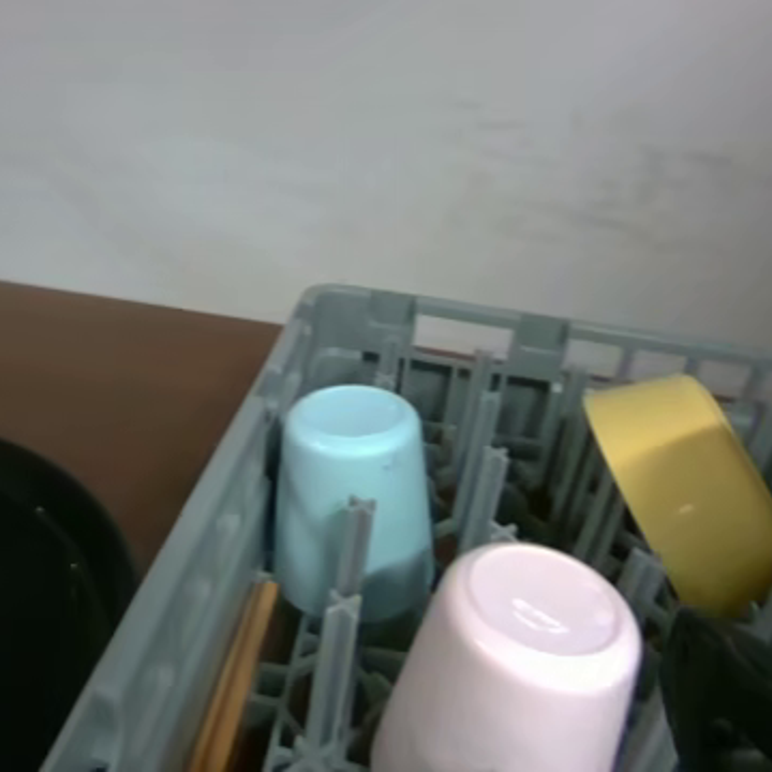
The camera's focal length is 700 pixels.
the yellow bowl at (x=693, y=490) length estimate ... 3.9 in
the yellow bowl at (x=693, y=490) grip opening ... 2.0 in
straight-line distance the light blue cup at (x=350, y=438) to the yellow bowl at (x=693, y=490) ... 5.4 in
